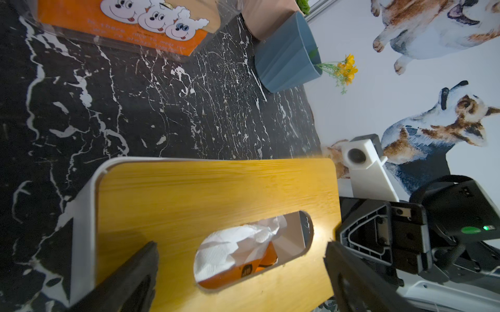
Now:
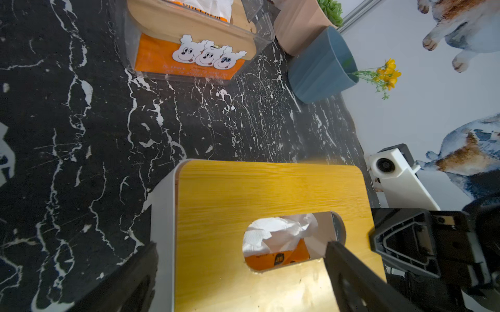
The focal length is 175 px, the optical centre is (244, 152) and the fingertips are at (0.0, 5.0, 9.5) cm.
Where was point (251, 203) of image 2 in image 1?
[207, 214]
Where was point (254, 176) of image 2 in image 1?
[213, 179]
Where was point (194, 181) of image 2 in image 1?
[124, 193]
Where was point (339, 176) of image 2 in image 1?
[311, 171]
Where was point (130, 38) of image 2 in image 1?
out of view
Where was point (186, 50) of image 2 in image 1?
[122, 2]
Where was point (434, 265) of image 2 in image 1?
[388, 254]
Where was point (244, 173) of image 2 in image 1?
[199, 176]
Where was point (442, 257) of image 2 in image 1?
[396, 246]
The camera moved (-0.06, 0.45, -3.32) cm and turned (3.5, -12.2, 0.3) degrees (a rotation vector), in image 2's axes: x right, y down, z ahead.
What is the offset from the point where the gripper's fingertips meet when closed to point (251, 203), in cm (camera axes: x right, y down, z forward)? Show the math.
In image 1: (207, 214)
Lens distortion: small
Without the rotation = (207, 214) rotated by (-3.5, 12.2, -0.3) degrees = (245, 225)
Disparity in y = 225 - 203 = 22 px
Pixels from centre = 225 - 152 = 73 px
Depth = (focal length * move down - pixels from centre * move ahead) / disparity = (175 * 0.45 - 73 * (-3.32)) / 22 = (78.75 - (-242.36)) / 22 = 321.11 / 22 = 14.6 cm
Right of the camera ≈ 0.6 cm
Down from the camera ≈ 4.0 cm
Offset = (right, down, depth) - fingertips = (0.6, 4.0, 14.6) - (0.0, 5.0, 9.5) = (0.6, -1.0, 5.1) cm
Between the fingers? no
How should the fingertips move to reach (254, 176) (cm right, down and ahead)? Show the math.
In image 1: (213, 179)
Lens distortion: small
Without the rotation = (213, 179) rotated by (-3.5, 12.2, -0.3) degrees = (251, 190)
Disparity in y = 190 - 176 = 14 px
Pixels from centre = 190 - 152 = 38 px
Depth = (focal length * move down - pixels from centre * move ahead) / disparity = (175 * 0.45 - 38 * (-3.32)) / 14 = (78.75 - (-126.16)) / 14 = 204.91 / 14 = 14.6 cm
Right of the camera ≈ 0.9 cm
Down from the camera ≈ 1.8 cm
Offset = (right, down, depth) - fingertips = (0.9, 1.8, 14.6) - (0.0, 5.0, 9.5) = (0.9, -3.2, 5.1) cm
Between the fingers? no
